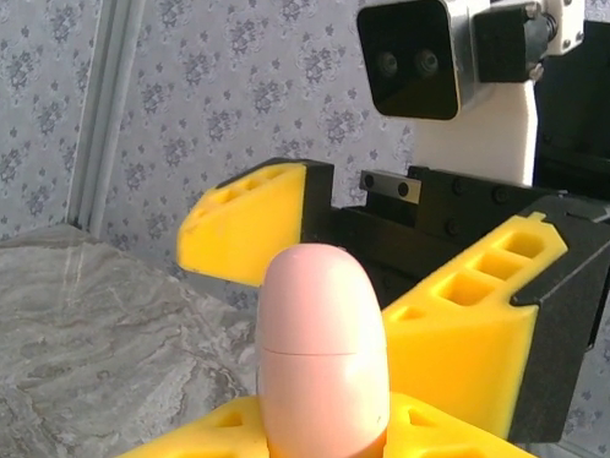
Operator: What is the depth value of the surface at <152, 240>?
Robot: 32.3 inches
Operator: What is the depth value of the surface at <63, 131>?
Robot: 28.7 inches
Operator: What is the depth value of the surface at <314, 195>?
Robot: 7.7 inches
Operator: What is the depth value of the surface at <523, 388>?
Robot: 4.1 inches
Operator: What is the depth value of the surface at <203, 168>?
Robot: 30.0 inches
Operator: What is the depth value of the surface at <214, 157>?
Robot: 29.6 inches
